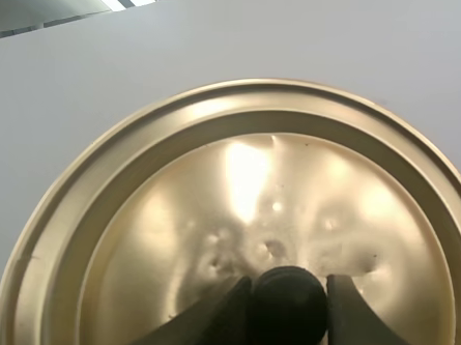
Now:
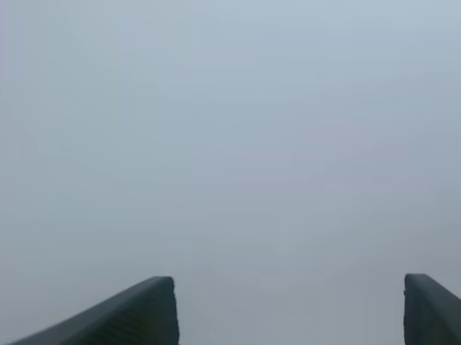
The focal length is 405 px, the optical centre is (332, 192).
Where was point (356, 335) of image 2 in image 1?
out of view
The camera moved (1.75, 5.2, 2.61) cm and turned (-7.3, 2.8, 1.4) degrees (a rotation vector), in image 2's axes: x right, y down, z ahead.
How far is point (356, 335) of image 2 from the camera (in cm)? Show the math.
In image 1: out of view, so can't triangulate
Depth by eye: about 39.2 cm
